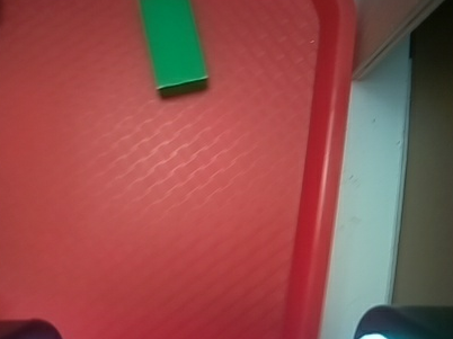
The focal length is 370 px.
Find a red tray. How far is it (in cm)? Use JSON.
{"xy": [319, 215], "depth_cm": 21.2}
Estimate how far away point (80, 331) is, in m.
0.220
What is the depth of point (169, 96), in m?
0.229
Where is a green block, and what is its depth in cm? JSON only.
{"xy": [172, 37], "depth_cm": 22.3}
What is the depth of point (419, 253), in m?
0.206
